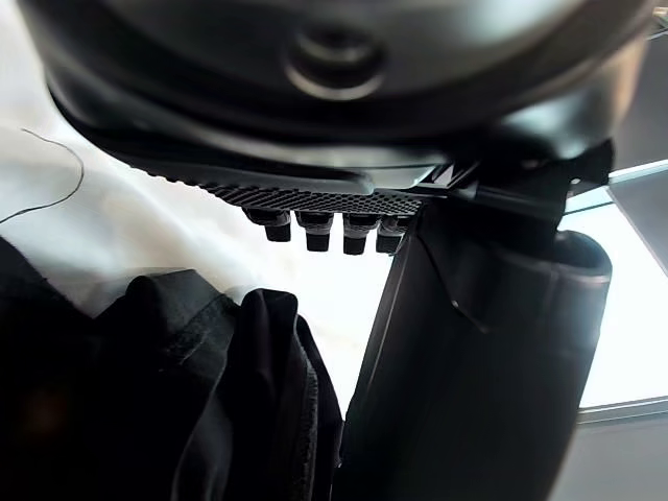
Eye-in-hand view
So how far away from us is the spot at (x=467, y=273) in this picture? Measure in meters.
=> Its depth is about 0.056 meters.
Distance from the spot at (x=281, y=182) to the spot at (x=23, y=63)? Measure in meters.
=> I'd say 0.112 meters.
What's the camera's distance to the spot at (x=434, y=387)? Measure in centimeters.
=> It's 5.9 centimeters away.
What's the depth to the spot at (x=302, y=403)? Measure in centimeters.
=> The depth is 9.9 centimeters.
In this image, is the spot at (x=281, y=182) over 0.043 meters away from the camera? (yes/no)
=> yes
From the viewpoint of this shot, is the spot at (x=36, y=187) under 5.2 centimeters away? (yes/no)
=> no
